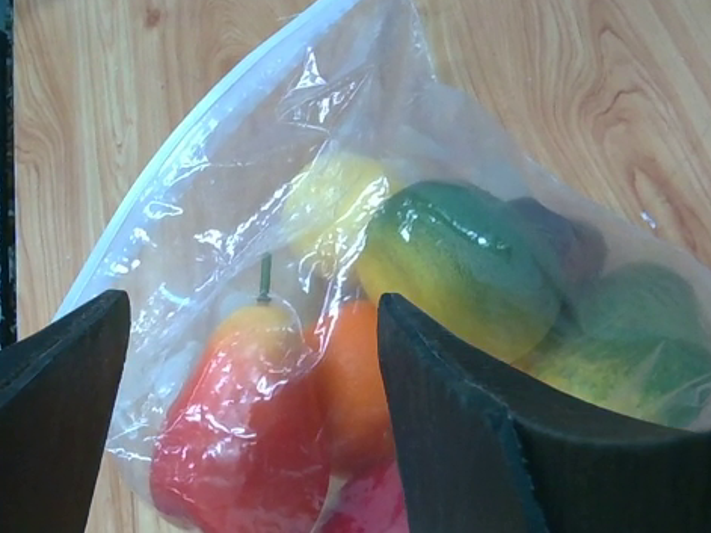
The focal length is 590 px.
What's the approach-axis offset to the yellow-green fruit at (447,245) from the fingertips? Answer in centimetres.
4.3 cm
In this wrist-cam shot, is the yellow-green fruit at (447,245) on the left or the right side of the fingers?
Right
